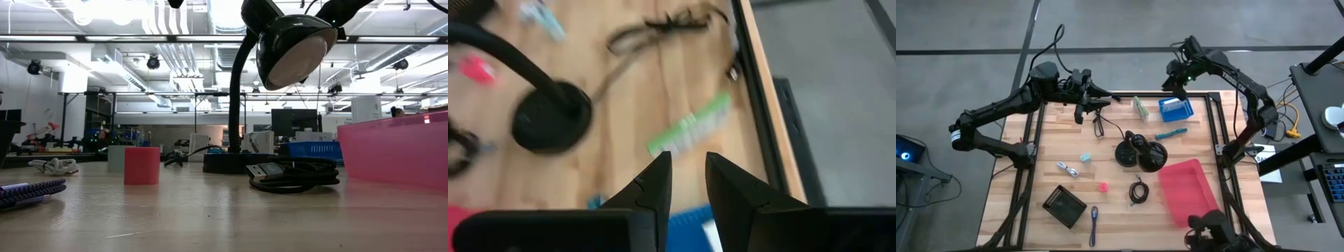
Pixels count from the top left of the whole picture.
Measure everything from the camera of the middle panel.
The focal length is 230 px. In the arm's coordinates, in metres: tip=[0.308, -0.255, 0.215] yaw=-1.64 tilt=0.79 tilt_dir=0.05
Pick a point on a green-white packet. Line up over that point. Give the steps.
Green-white packet: at (689, 126)
Spot straight below the gripper: (700, 204)
Error right in the picture ≈ -0.008 m
Error up in the picture ≈ 0.078 m
Picture right, in the arm's axes = (cos(yaw), sin(yaw)) = (cos(-1.64), sin(-1.64)) = (-0.069, -0.998)
Picture up, in the arm's axes = (-sin(yaw), cos(yaw)) = (0.998, -0.069)
Move = error right · picture right + error up · picture up = -0.008 · (-0.069, -0.998) + 0.078 · (0.998, -0.069) = (0.078, 0.003) m
New position = tip + move = (0.308, -0.255) + (0.078, 0.003) = (0.386, -0.252) m
Length of the move = √(0.078² + 0.003²) = 0.078 m
Lined up to begin with (within 0.02 m)? 0.078 ≥ 0.02, so no
